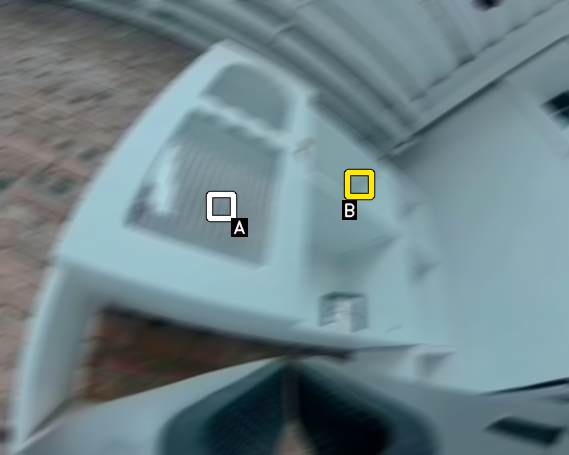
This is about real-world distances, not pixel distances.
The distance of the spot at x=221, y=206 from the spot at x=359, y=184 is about 719 mm.
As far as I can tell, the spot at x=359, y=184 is 885 mm from the camera.
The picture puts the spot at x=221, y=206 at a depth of 298 mm.
